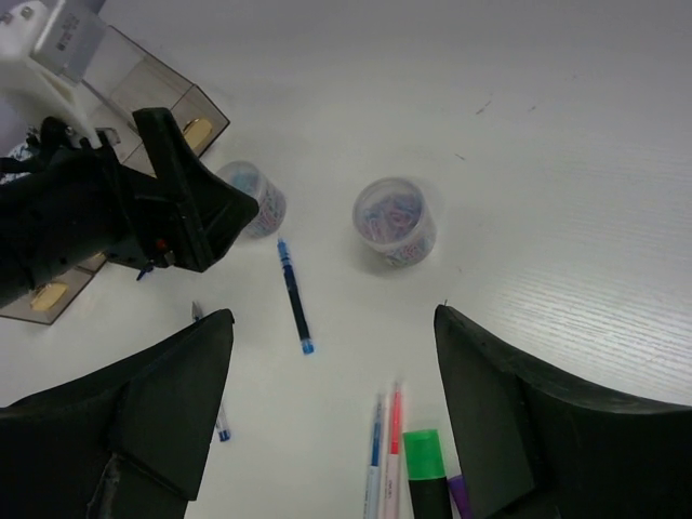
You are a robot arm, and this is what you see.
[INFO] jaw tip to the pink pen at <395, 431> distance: 210mm.
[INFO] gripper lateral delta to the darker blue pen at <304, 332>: Left 32mm.
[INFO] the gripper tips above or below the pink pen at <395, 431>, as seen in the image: Above.
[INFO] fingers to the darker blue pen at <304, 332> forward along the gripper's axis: 113mm.
